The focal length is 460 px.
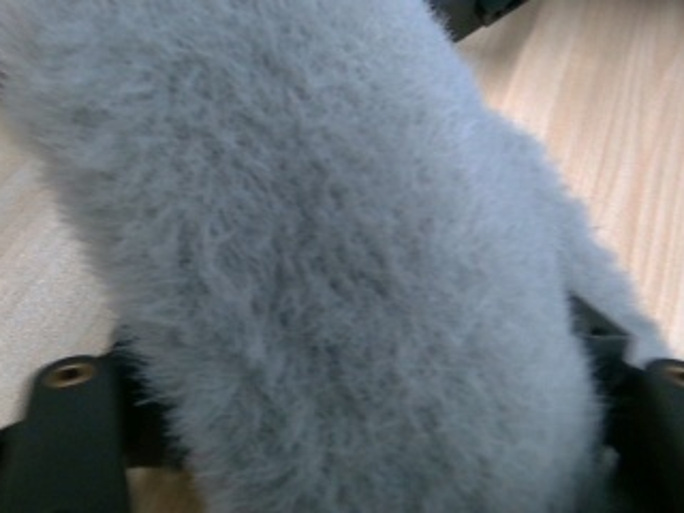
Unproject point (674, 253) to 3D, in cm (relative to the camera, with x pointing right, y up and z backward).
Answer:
(11.3, 0.1, -16.8)

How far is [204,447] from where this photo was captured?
0.060 m

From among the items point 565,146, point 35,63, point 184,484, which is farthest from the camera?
point 565,146

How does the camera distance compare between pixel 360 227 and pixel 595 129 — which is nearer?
pixel 360 227

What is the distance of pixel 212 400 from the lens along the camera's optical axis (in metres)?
0.060

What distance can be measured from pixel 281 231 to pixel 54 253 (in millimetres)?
71

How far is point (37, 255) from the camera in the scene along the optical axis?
10.0 centimetres

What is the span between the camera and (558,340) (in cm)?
7.2

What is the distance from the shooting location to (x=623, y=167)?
0.175m

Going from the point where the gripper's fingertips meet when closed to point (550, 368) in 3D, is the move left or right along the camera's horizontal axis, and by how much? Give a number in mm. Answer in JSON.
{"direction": "right", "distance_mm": 29}

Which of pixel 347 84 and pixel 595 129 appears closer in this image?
pixel 347 84

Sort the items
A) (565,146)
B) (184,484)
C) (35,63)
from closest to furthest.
(35,63) < (184,484) < (565,146)

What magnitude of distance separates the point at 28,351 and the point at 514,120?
0.160 meters

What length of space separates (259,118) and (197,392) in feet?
0.123

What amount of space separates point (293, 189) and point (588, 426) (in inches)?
2.22

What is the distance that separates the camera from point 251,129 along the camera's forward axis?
0.061m

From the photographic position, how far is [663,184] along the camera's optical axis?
0.178m

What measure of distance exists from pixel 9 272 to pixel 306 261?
0.258ft

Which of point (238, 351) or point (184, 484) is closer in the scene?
point (238, 351)

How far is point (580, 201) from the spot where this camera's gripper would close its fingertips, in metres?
0.095

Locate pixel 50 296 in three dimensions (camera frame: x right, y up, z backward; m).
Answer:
(-0.066, -0.009, -0.098)

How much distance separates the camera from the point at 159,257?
60 mm

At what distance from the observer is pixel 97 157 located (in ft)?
0.193

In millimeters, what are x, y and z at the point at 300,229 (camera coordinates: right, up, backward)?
(-6, 4, -61)

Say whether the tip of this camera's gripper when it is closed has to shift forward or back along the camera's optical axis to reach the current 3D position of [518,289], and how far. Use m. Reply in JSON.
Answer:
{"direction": "back", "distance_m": 0.044}

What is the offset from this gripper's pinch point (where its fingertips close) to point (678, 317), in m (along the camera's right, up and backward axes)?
(0.107, -0.013, -0.045)
